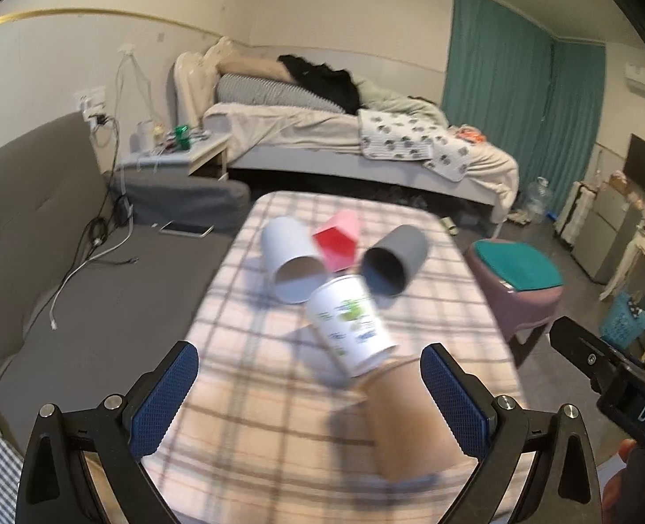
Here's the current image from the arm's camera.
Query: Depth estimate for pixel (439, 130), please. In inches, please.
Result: about 56.3 in
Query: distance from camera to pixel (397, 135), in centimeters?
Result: about 134.1 cm
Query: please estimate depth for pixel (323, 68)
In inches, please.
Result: about 58.1 in
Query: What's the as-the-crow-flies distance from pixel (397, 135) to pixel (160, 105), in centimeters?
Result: about 129.8 cm
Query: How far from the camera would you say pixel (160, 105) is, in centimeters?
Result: about 108.3 cm
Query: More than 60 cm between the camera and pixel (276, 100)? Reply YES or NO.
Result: YES
